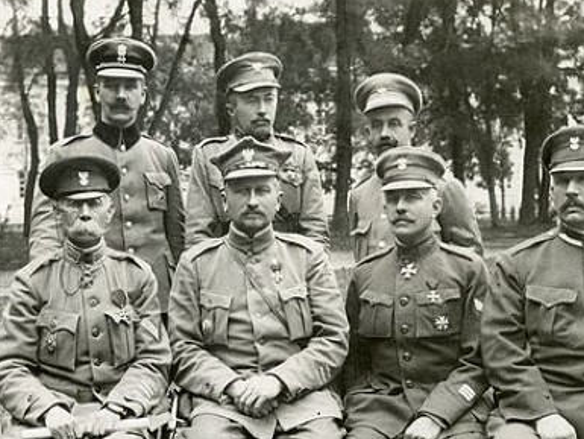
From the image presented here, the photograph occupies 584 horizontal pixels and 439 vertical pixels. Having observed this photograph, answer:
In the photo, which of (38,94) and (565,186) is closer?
(565,186)

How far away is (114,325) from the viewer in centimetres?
393

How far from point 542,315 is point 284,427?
98 cm

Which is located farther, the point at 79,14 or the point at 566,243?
the point at 79,14

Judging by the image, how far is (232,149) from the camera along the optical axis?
432 cm

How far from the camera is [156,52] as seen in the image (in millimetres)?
6625

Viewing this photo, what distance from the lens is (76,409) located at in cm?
381

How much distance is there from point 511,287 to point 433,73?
1418 millimetres

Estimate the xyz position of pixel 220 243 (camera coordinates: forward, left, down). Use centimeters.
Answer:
(411, 27, 9)

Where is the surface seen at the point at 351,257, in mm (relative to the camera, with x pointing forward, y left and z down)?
(4987, -270, 177)

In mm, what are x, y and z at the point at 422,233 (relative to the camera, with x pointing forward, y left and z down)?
(4024, -479, 53)

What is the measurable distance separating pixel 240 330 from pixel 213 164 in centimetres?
92

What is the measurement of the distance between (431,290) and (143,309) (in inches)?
42.0

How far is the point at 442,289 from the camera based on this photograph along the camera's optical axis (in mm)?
3979

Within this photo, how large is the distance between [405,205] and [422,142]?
1.20m

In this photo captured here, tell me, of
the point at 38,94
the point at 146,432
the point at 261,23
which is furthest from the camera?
the point at 38,94

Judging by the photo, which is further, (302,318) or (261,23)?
(261,23)

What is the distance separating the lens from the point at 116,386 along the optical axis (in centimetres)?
385

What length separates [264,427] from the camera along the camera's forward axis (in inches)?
148

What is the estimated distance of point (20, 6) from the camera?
6986mm

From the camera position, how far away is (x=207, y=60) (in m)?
6.87

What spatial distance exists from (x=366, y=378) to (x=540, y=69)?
161cm

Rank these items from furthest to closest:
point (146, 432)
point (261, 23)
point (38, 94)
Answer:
point (38, 94) > point (261, 23) > point (146, 432)
